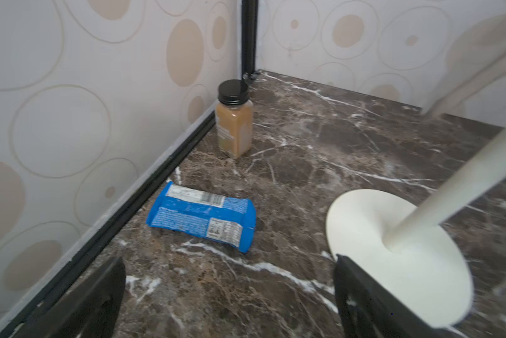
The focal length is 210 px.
Depth reading at the blue packet (cm)? Reply in plain English. -> The camera sees the blue packet at a depth of 25.8 centimetres.
what is distance of the brown spice jar to the camera
[cm] Reply in plain English. -> The distance between the lens and the brown spice jar is 28.4 centimetres.
Looking at this picture, how long is the blue packet (cm)? Reply in plain English. -> The longest side of the blue packet is approximately 13.4 centimetres.
